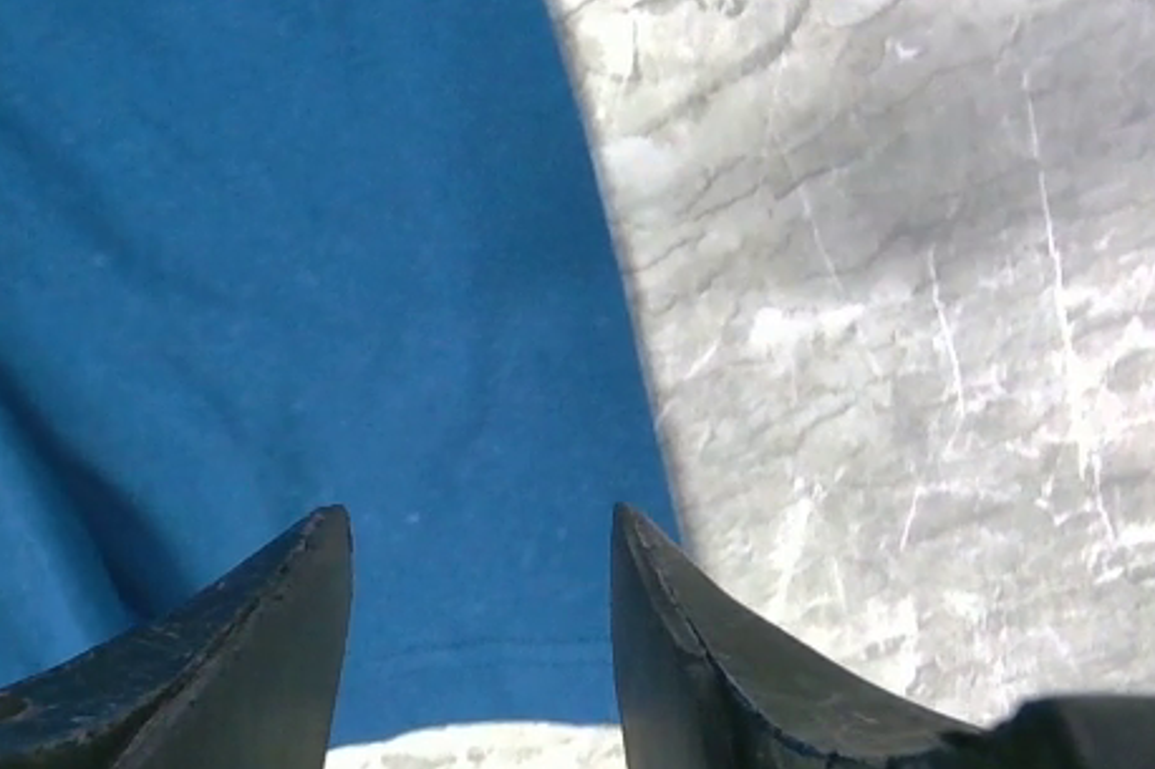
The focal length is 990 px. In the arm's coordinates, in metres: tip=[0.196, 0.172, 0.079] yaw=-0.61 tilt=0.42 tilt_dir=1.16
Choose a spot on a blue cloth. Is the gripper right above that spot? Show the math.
Blue cloth: at (142, 195)
Where the gripper would land: (519, 359)
Error right in the picture ≈ -0.076 m
Error up in the picture ≈ 0.034 m
Picture right, in the arm's axes = (cos(yaw), sin(yaw)) = (cos(-0.61), sin(-0.61)) = (0.820, -0.573)
Picture up, in the arm's axes = (-sin(yaw), cos(yaw)) = (0.573, 0.820)
Move = error right × picture right + error up × picture up = -0.076 × (0.820, -0.573) + 0.034 × (0.573, 0.820) = (-0.043, 0.071) m
Goal = tip + move = (0.196, 0.172) + (-0.043, 0.071) = (0.153, 0.243) m
Distance to move = √((-0.043)² + 0.071²) = 0.083 m
Lined up (within 0.02 m)? 0.083 ≥ 0.02, so no
